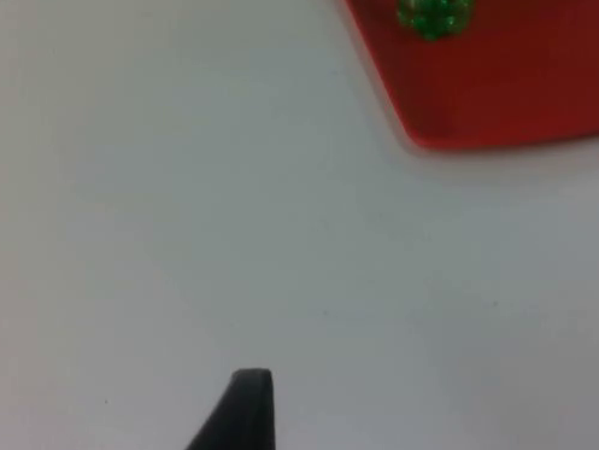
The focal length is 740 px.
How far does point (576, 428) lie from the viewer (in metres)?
0.41

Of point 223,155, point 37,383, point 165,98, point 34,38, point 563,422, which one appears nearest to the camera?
point 563,422

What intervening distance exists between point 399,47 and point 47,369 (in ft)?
1.22

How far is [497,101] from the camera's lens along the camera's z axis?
0.57m

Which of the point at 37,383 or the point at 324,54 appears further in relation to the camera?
the point at 324,54

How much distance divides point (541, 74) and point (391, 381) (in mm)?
293

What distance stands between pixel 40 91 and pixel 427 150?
0.32 metres

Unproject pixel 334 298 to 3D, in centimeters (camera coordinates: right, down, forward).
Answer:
(2.2, 4.7, 46.8)

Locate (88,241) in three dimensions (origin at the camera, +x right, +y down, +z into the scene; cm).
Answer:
(-14.5, 1.2, 50.9)

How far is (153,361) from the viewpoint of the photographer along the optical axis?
44.7 cm

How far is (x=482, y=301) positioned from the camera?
1.511ft

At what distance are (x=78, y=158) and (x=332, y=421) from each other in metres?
0.28

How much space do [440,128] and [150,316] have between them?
0.830 ft

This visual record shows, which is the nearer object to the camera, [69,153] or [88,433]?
[88,433]

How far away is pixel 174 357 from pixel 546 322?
225 mm

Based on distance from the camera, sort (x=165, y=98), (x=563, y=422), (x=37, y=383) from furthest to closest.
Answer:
1. (x=165, y=98)
2. (x=37, y=383)
3. (x=563, y=422)

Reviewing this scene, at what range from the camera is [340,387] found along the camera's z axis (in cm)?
43.0

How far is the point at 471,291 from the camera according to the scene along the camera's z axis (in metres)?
0.47

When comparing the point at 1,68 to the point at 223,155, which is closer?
the point at 223,155

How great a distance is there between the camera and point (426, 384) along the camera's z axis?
16.86 inches

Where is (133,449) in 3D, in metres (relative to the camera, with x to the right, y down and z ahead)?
(-0.092, 0.124, 0.414)

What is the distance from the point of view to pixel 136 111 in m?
0.59

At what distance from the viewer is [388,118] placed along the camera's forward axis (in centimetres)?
56.7
